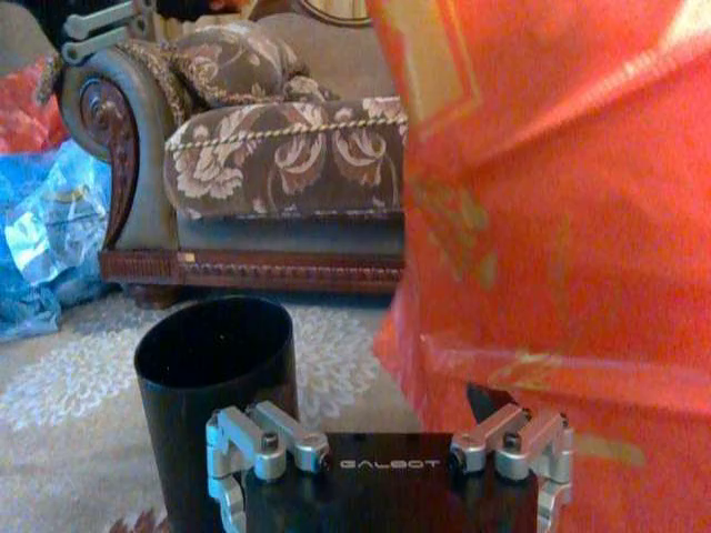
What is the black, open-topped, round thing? It looks like a waste bin.
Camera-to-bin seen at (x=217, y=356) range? roughly 64.4cm
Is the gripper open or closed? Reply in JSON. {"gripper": "open"}
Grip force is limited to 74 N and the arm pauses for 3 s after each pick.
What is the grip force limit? The grip force limit is 74 N.
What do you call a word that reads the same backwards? A word that reads the same backwards is called a palindrome.
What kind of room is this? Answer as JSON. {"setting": "living room"}
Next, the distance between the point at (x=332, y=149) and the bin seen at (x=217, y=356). roughly 47.3cm
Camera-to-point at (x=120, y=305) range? roughly 121.4cm
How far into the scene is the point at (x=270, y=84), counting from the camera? roughly 113.3cm
